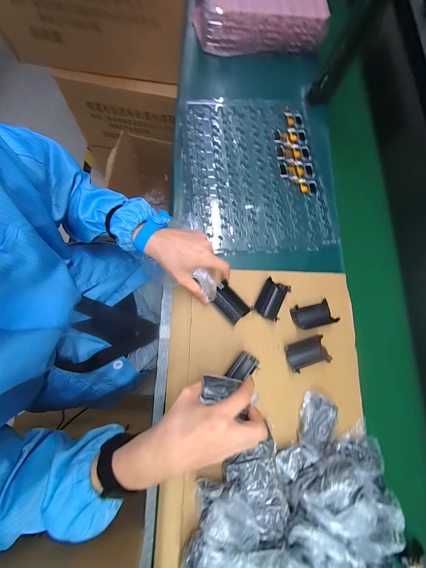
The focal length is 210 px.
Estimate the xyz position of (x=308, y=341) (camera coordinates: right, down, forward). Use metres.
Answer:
(0.169, 0.102, 0.376)

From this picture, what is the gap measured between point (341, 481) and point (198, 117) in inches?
27.39

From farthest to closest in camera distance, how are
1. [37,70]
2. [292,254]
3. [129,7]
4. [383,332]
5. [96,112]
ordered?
[383,332], [96,112], [37,70], [129,7], [292,254]

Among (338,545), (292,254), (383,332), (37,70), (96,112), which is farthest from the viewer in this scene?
(383,332)

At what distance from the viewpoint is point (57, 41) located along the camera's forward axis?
63.7cm

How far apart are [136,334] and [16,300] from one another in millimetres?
254

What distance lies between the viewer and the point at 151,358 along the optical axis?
1.641 ft

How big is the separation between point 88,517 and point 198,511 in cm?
15.3

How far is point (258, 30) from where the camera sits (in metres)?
0.503

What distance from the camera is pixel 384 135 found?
2.297 feet

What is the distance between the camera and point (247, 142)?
47.5 cm

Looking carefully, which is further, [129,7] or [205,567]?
[129,7]

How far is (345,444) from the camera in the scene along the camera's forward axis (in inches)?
13.29

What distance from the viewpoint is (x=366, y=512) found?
0.271 metres

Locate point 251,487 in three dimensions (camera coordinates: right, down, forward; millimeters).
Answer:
(57, 297, 310)

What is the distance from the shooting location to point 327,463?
0.307 m

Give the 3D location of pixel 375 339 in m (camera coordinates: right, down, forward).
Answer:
(0.760, 0.257, 0.989)

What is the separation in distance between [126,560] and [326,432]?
314mm

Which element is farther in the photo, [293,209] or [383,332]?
[383,332]

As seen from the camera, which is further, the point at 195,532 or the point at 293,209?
the point at 293,209

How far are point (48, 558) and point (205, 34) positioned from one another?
101.5cm

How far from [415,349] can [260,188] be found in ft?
3.278

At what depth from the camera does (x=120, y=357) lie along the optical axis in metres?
0.470
